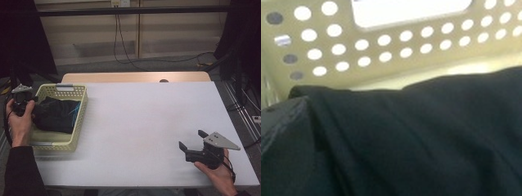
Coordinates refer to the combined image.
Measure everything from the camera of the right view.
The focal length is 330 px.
Say which is more distant from the camera: the black garment at x=463, y=174 or the spot at x=340, y=24.
spot at x=340, y=24
Is the spot at x=282, y=35 farther from the camera than the spot at x=440, y=181, or is it the other way around?
spot at x=282, y=35
Where along the depth axis is the spot at x=453, y=37, counting from the camera? (Unit: centimetres) Digits only.
23.2
Work out how far the spot at x=498, y=11 is from the camera's viewpoint. (Unit: centimetres) Digits only.
22.3
From the spot at x=498, y=11, how far is the black garment at x=463, y=174? (Unit: centimetres) Digits only.
12.0
How far into the scene is the spot at x=351, y=17, counting from the camera? (Unit: centimetres) Digits only.
19.9
Tell me if the spot at x=386, y=20 is beyond 9.7 centimeters from the camera. Answer yes or no.
yes
